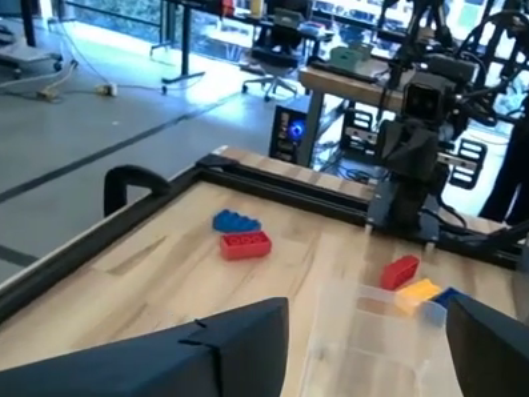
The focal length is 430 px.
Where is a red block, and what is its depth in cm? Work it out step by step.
Position in the image: (247, 244)
Edge pixels: (220, 248), (270, 242)
Apparent size = √((270 - 220)² + (248 - 242)²) = 50 px
True size ≈ 6.8 cm
Depth = focal length · true size / apparent size = 430 · 6.8 / 50 = 58.5 cm
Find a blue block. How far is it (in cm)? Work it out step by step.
Position in the image: (228, 221)
Edge pixels: (213, 221), (259, 221)
Apparent size = 259 - 213 = 46 px
True size ≈ 6.6 cm
Depth = focal length · true size / apparent size = 430 · 6.6 / 46 = 61.7 cm
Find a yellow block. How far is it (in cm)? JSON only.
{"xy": [421, 291], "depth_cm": 58.8}
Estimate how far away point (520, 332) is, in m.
0.08
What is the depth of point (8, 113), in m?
2.88
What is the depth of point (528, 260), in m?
0.66
